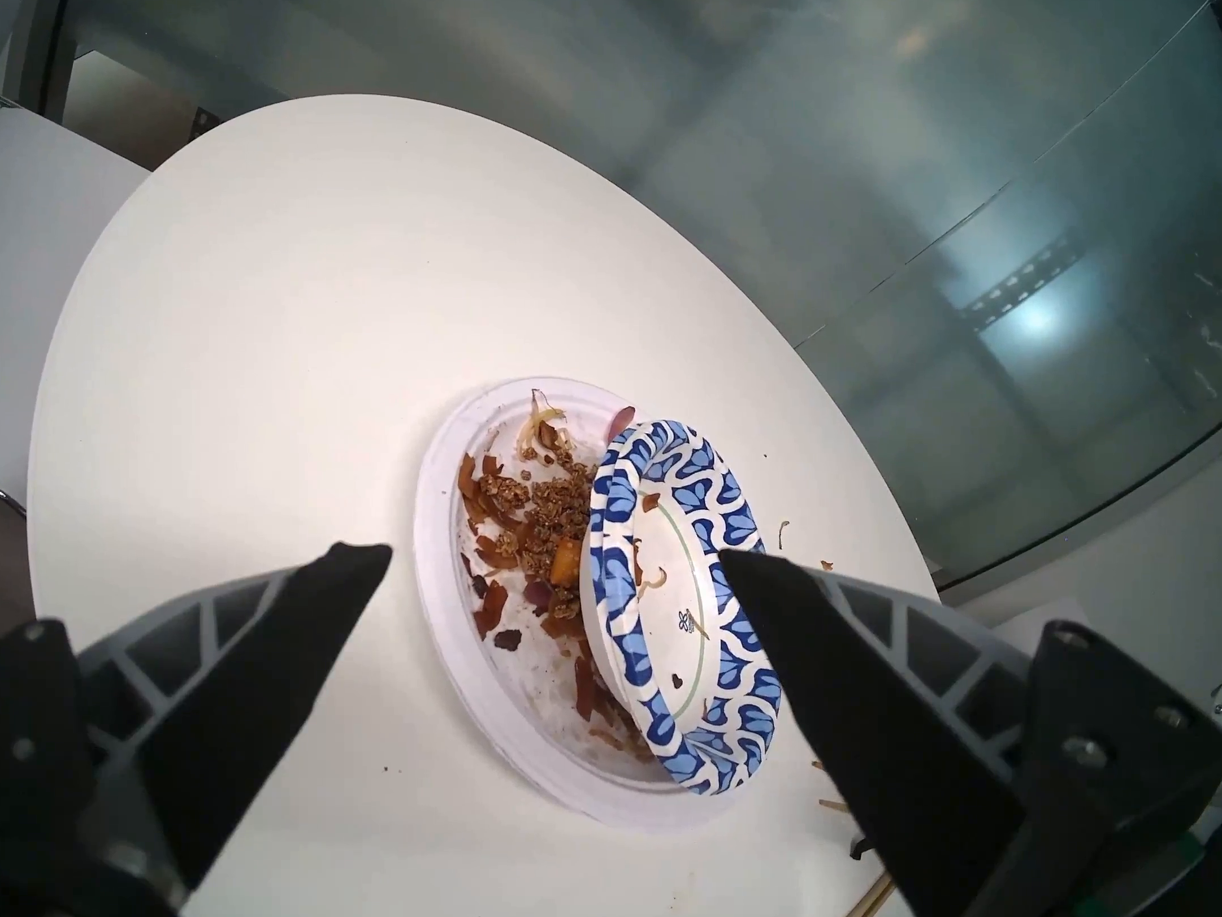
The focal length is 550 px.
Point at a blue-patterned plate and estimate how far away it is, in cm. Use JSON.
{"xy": [668, 600], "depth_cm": 31.7}
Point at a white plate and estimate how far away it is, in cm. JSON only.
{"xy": [437, 544], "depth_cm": 24.0}
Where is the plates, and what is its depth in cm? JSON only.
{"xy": [604, 574], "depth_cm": 21.0}
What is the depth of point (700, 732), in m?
0.262
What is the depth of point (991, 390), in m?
1.113
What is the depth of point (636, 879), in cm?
22.2
